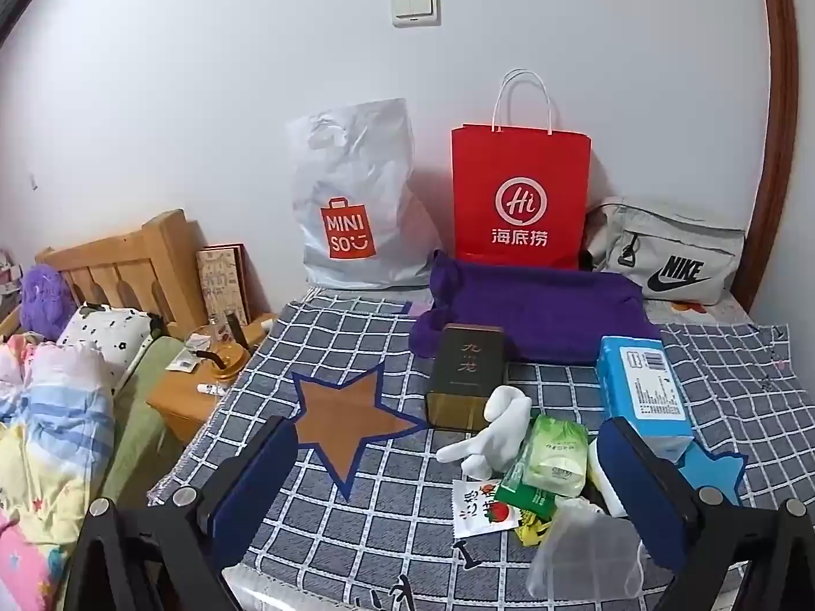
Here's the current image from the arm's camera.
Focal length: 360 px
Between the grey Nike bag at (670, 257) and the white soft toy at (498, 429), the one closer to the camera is the white soft toy.
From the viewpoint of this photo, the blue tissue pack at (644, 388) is 0.351 m away.
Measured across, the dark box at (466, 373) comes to 0.073 m.
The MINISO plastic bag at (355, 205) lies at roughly 0.506 m from the camera.
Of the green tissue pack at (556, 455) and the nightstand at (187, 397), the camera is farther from the nightstand.
